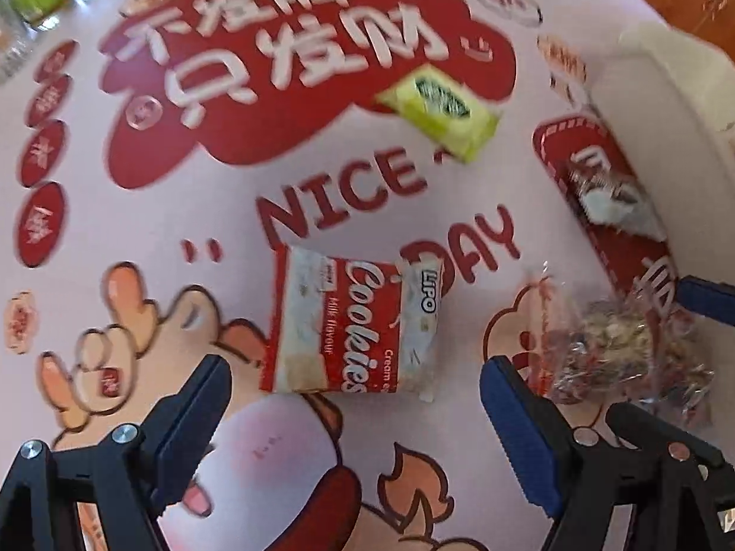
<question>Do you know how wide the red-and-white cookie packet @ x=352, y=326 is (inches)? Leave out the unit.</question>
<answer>2.9</answer>
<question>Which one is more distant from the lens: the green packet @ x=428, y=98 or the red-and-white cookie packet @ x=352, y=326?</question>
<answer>green packet</answer>
